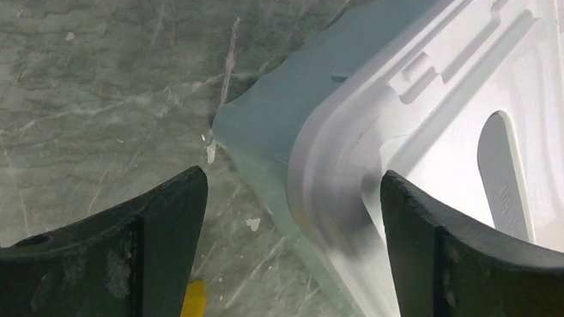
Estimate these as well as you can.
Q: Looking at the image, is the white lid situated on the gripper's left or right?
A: right
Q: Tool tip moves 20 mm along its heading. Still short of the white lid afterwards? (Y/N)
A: Y.
